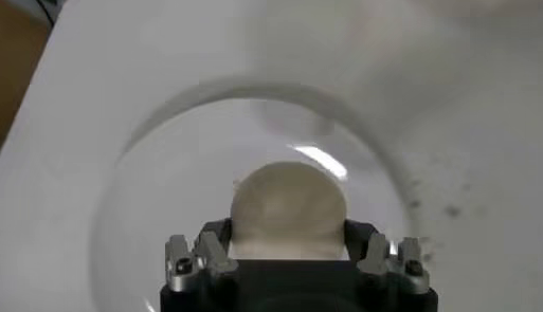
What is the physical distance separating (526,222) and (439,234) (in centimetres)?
9.3

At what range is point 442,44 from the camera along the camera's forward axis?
0.337 metres

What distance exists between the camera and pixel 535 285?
1.220 feet

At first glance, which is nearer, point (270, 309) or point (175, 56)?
point (270, 309)

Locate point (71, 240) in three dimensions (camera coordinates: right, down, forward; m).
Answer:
(-0.202, 0.085, 0.350)

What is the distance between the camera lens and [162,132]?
12.44 inches

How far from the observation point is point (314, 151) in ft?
1.106

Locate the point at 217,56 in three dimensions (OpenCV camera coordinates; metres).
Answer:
(-0.052, -0.096, 0.332)

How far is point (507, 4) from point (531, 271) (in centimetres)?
27.7

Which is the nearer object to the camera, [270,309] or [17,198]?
[270,309]

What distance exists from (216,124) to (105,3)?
0.514 feet

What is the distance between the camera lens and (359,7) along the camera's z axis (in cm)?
33.0

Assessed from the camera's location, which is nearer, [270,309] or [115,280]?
[270,309]

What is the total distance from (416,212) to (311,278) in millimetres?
244

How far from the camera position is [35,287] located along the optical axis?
1.163 feet

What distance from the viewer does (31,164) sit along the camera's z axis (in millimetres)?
339

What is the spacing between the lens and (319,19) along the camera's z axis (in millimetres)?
330

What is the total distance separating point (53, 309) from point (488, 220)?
46.0 centimetres

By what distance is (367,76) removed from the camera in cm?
33.9

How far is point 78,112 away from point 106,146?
4.2cm

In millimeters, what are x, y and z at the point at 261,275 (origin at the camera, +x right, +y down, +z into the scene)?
(-4, 53, 156)
